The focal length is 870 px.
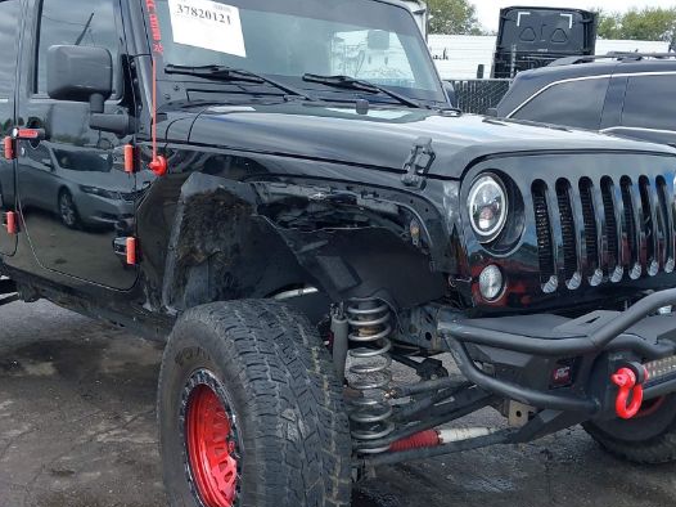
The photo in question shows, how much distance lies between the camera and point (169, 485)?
9.75ft

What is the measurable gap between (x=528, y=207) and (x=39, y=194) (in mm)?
2275

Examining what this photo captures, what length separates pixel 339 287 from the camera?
2644 millimetres

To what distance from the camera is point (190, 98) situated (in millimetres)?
3182

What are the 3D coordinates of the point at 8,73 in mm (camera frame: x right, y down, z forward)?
(-1524, -829, 4046)

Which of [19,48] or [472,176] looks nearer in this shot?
[472,176]

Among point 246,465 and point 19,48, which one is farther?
point 19,48

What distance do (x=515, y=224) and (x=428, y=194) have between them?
10.7 inches

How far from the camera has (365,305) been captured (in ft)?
8.49

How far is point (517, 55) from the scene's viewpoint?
15.1 m

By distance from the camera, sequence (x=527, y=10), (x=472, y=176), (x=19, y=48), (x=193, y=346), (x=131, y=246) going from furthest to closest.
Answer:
(x=527, y=10)
(x=19, y=48)
(x=131, y=246)
(x=193, y=346)
(x=472, y=176)

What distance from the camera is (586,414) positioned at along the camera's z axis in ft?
7.60

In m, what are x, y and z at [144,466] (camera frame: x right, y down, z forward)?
(-0.83, 0.91, 3.72)

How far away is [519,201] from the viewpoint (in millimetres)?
2362

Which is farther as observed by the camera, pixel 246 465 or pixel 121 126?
pixel 121 126

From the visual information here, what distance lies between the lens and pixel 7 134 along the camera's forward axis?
394cm

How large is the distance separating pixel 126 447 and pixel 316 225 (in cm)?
182

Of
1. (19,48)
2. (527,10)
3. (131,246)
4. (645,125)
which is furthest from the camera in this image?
(527,10)

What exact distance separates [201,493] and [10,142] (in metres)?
1.93

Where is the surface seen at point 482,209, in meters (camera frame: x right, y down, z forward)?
(0.39, -0.12, 2.31)

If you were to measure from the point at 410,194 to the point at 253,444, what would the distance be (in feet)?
2.72

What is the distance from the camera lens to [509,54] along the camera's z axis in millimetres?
15051

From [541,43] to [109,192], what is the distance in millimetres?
13309
